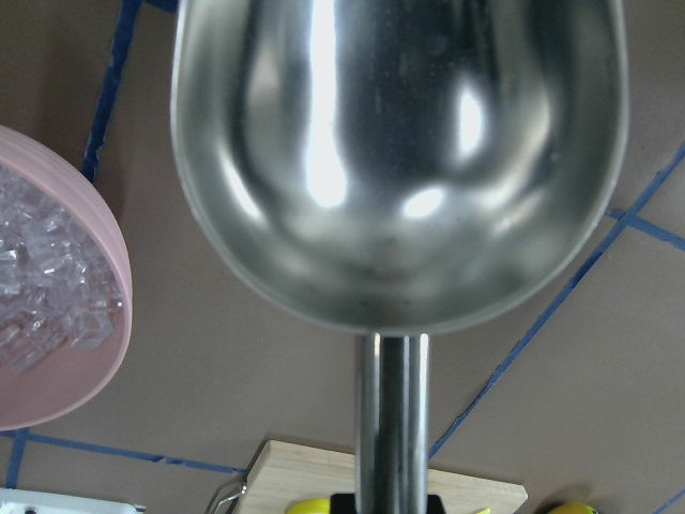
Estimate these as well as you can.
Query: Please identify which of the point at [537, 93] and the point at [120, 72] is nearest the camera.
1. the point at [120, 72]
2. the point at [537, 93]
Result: 2. the point at [537, 93]
